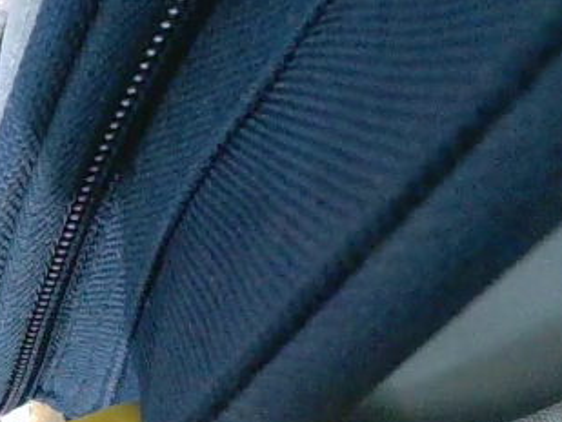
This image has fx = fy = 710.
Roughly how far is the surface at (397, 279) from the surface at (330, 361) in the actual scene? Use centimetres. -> I get 0.9 cm.
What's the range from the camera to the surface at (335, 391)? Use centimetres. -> Its depth is about 5.5 cm.
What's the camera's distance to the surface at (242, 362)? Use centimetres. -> Its depth is about 6.0 cm.
